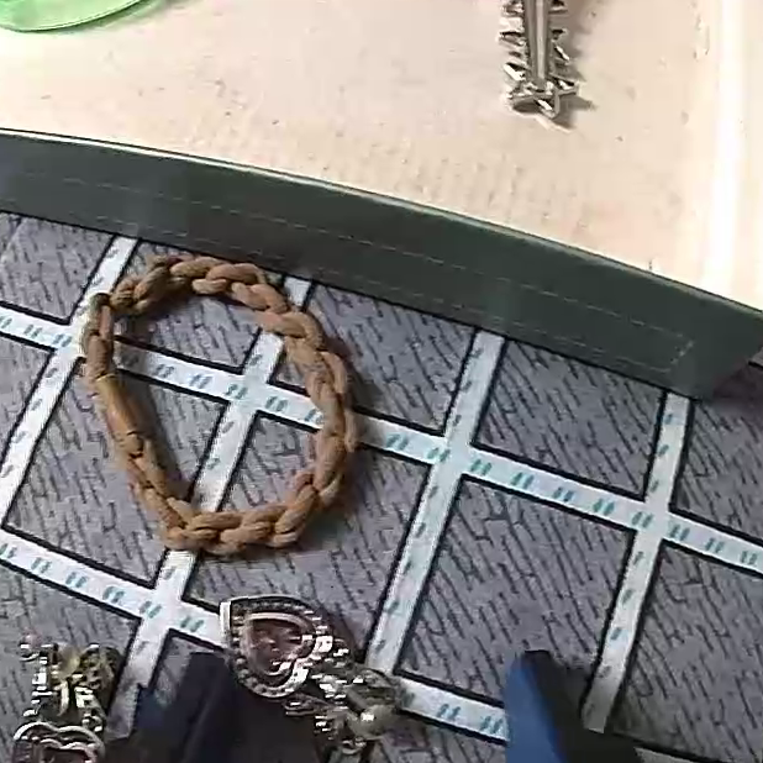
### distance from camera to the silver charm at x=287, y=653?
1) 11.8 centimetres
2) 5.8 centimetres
1) 11.8 centimetres

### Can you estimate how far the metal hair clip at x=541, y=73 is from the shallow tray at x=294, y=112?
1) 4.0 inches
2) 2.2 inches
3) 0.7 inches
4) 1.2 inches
2) 2.2 inches

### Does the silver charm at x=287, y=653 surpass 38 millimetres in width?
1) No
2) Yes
1) No

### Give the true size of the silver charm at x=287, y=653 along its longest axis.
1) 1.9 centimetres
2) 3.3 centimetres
2) 3.3 centimetres

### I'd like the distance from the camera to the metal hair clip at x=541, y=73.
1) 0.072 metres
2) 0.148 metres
2) 0.148 metres

